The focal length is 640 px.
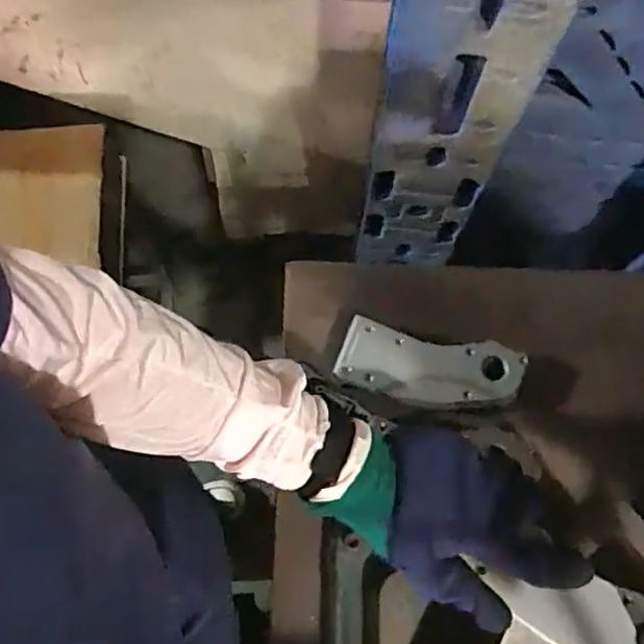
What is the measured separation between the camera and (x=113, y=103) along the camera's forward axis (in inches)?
37.13

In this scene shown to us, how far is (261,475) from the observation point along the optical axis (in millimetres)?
408

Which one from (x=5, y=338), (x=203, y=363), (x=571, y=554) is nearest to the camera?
(x=5, y=338)

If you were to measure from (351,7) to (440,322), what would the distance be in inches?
15.86

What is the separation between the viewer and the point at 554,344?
0.668 m

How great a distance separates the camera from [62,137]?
2.871 feet

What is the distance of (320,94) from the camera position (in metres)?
0.932

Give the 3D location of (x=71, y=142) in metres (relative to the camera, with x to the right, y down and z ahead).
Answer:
(-0.342, -0.246, 0.873)

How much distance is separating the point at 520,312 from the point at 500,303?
2.2cm

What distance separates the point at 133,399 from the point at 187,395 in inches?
1.18

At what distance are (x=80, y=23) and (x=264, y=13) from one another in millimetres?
231

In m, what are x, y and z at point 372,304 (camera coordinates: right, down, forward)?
(0.053, -0.018, 0.674)

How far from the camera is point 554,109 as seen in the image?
32.62 inches

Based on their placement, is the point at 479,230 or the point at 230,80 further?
the point at 479,230

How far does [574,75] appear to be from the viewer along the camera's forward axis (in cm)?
76.7

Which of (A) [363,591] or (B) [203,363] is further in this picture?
(A) [363,591]

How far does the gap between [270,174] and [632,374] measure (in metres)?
0.688

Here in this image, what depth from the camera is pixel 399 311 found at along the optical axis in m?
0.679

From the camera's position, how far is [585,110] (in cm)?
82.4

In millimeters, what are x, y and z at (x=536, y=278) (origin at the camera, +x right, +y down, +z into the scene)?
(225, -45, 671)

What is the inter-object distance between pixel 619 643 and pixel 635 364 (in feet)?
0.981

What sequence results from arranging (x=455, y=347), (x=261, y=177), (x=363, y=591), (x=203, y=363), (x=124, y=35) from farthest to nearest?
1. (x=261, y=177)
2. (x=124, y=35)
3. (x=455, y=347)
4. (x=363, y=591)
5. (x=203, y=363)

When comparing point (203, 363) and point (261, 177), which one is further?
point (261, 177)
